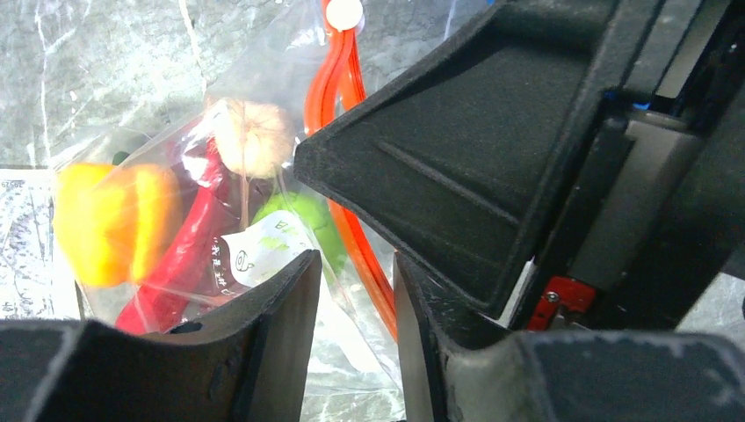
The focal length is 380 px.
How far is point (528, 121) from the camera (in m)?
0.085
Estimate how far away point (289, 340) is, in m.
0.095
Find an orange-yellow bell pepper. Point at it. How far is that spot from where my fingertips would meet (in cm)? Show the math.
Where the fingertips would meet: at (355, 258), depth ~ 14.9 cm
Orange-yellow bell pepper: at (117, 207), depth ~ 22.8 cm
Ahead = object depth - fingertip depth = 22.8 - 14.9 = 7.9 cm
Right of the fingertips ~ -14.8 cm
Down from the fingertips ~ -2.1 cm
Total distance = sqrt(ahead**2 + right**2 + down**2) = sqrt(7.9**2 + (-14.8)**2 + (-2.1)**2) = 16.9 cm
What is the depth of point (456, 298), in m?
0.094
